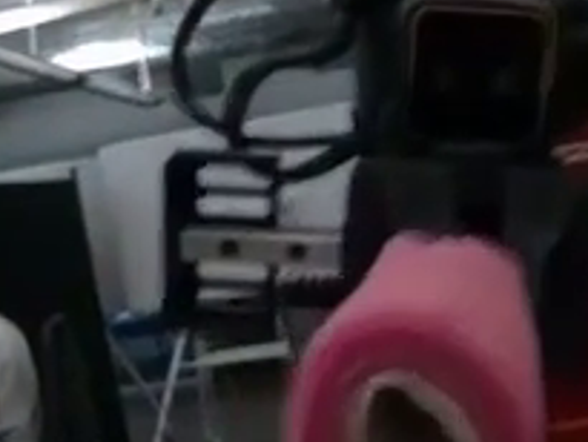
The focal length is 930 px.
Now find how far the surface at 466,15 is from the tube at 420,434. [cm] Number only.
19
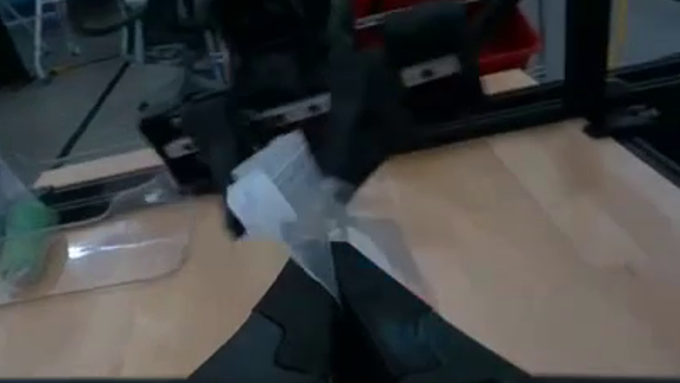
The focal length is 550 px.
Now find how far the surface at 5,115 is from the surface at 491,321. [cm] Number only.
420
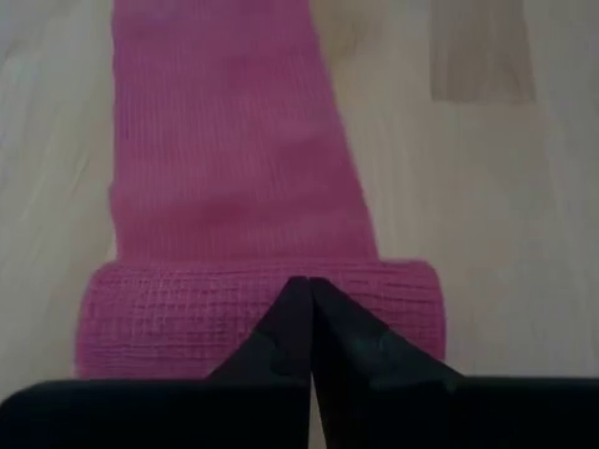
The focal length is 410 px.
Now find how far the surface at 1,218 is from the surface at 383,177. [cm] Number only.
16
